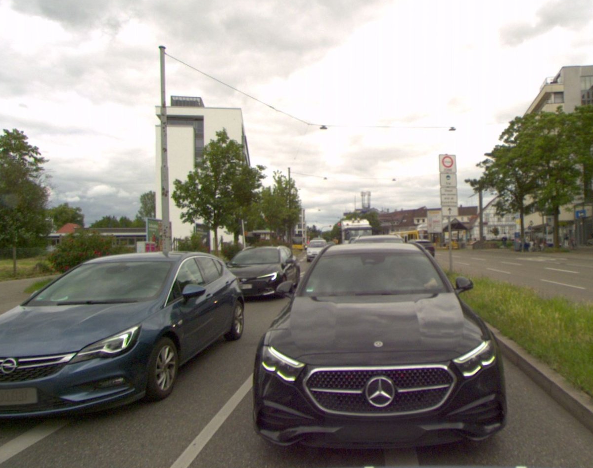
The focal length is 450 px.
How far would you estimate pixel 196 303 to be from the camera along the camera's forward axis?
5.38 meters

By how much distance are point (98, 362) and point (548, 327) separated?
5.10 metres

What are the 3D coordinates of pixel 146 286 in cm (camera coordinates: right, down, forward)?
(-222, 82, 744)

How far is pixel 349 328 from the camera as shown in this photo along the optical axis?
148 inches

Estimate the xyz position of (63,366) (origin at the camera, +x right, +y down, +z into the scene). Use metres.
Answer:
(-1.85, 1.09, 4.05)

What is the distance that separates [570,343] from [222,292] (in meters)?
4.80

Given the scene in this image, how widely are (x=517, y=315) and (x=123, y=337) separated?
5220 mm

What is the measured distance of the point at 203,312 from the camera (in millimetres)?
5861

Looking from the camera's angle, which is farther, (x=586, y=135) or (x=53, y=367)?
(x=586, y=135)

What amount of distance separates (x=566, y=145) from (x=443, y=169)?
86.5 ft

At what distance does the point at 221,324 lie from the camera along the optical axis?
6.58 m

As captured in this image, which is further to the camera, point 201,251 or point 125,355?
point 201,251

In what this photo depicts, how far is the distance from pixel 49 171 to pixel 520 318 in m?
63.9

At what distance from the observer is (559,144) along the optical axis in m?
36.3

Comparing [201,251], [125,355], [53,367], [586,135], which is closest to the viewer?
[53,367]

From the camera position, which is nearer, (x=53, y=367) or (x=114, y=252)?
(x=53, y=367)

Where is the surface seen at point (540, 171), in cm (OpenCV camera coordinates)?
(2190, -555, 3716)

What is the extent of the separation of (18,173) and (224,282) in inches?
2102

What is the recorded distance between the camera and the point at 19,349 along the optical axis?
4.28m

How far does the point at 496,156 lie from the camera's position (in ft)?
136

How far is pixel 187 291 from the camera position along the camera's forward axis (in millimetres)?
5951

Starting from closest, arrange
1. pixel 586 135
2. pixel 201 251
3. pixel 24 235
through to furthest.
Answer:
pixel 201 251 < pixel 586 135 < pixel 24 235

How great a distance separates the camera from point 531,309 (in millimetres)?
7452
